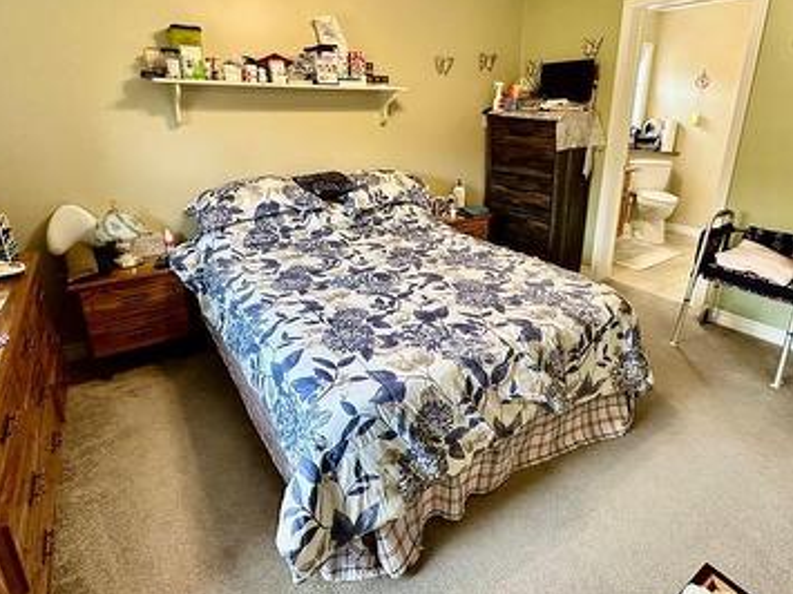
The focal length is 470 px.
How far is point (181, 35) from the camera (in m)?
2.457
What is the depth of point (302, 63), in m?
2.898
